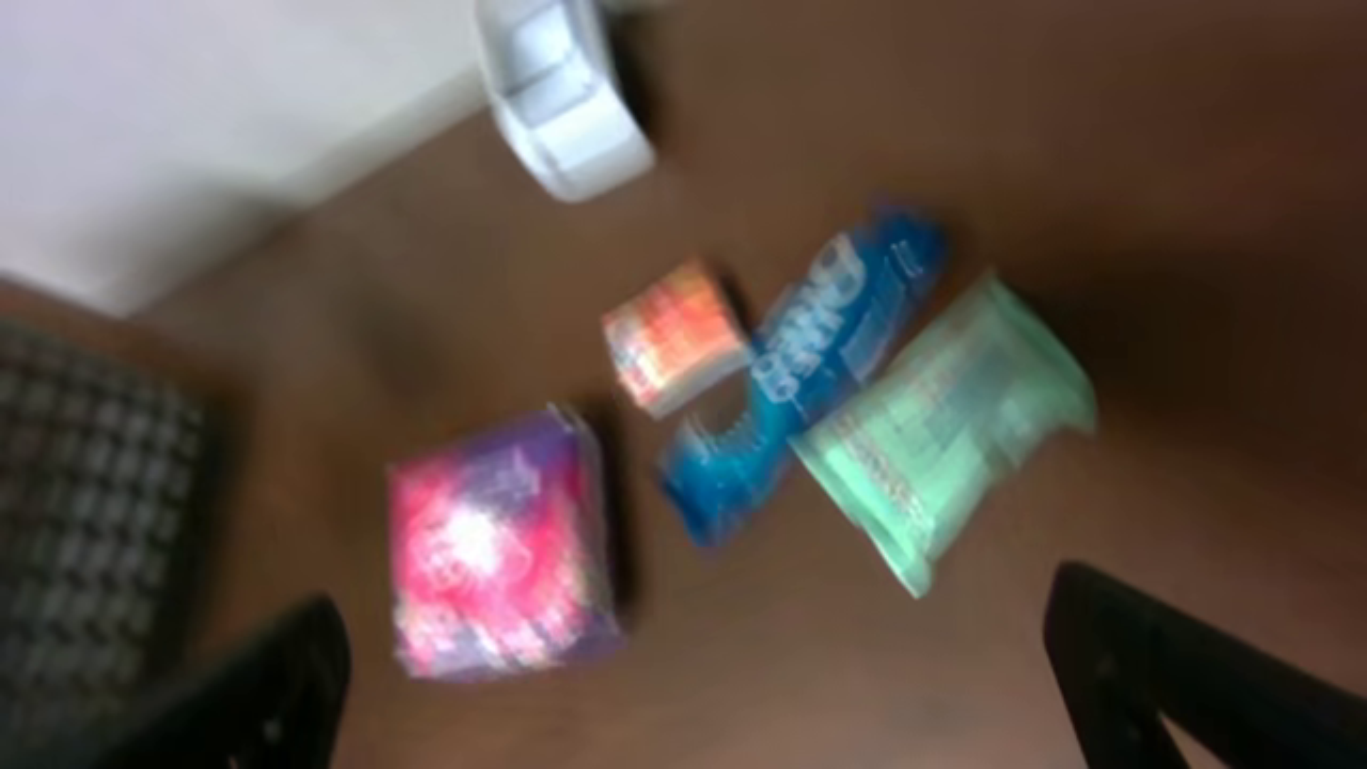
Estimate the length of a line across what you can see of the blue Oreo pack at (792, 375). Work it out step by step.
Physical size ≈ 19.9 cm
Endpoints: (679, 510), (923, 220)
Size in the image = √((923 - 679)² + (510 - 220)²) = 379 px
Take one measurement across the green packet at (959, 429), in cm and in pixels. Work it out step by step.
Physical size ≈ 11.9 cm
Endpoints: (853, 522), (1059, 343)
Size in the image = √((1059 - 853)² + (522 - 343)²) = 273 px
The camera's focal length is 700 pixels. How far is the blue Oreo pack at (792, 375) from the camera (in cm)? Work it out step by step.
Depth = focal length · physical size / size in the image = 700 · 19.9 / 379 = 36.8 cm
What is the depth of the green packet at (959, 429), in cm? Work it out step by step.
Depth = focal length · physical size / size in the image = 700 · 11.9 / 273 = 30.5 cm
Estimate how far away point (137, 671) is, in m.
0.533
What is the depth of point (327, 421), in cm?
59.0
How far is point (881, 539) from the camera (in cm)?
30.8
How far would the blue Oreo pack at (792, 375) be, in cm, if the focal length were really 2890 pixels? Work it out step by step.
Depth = focal length · physical size / size in the image = 2890 · 19.9 / 379 = 151.7 cm
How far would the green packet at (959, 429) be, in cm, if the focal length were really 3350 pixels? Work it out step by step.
Depth = focal length · physical size / size in the image = 3350 · 11.9 / 273 = 146.0 cm
